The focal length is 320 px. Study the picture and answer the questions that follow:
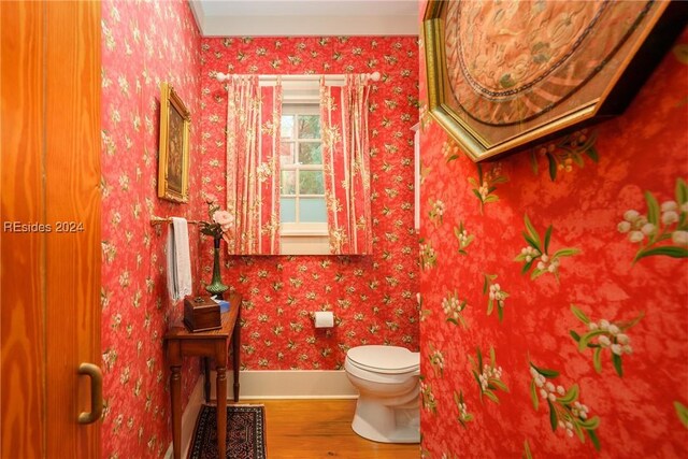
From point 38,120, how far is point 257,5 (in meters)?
2.32

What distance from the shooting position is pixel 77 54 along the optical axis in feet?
1.98

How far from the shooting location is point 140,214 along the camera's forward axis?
1334mm

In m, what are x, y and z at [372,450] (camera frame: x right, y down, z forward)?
(0.17, 1.31, 1.87)

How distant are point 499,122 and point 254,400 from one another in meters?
2.51

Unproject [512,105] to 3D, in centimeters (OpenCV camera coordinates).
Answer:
(29, -21, 54)

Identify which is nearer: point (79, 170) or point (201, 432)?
point (79, 170)

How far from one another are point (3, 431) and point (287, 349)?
2039 mm

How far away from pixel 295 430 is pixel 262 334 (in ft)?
2.30

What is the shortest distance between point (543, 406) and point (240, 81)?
2.59 metres

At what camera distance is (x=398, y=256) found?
2.52m

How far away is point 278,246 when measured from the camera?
7.78 ft

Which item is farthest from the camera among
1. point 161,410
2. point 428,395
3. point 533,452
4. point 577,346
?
point 161,410

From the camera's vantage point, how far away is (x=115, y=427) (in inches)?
43.3

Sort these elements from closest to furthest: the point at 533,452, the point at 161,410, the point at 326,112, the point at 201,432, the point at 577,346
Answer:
the point at 577,346 < the point at 533,452 < the point at 161,410 < the point at 201,432 < the point at 326,112

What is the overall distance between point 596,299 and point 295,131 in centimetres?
243

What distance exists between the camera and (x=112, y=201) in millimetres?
1100

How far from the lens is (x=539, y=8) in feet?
1.58

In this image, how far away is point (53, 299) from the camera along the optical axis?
567 millimetres

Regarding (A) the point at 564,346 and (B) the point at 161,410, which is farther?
(B) the point at 161,410

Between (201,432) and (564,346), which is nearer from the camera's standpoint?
(564,346)

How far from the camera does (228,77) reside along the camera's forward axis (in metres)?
2.37

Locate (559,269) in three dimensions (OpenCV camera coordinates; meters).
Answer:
(0.32, 0.06, 0.47)
